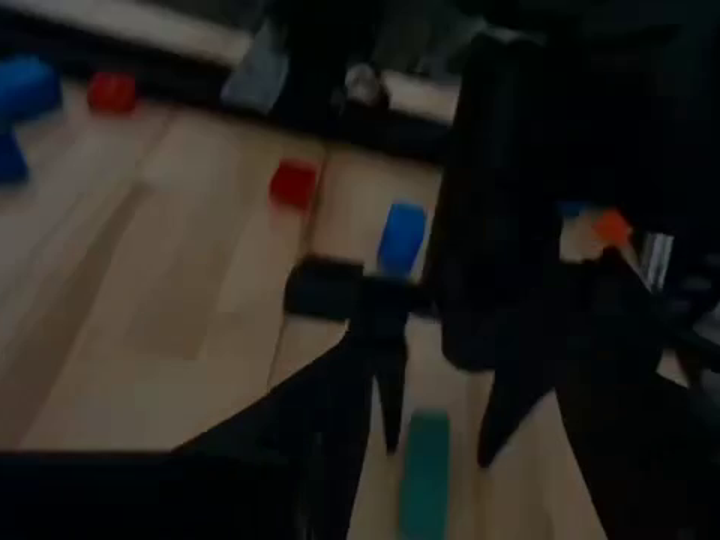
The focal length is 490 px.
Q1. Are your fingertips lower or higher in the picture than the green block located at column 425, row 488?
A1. Higher.

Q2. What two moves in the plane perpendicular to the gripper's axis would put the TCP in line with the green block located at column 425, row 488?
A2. Left by 1.1 centimeters; down by 15.1 centimeters.

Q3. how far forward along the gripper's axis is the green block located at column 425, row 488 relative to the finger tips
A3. About 11.9 centimeters.

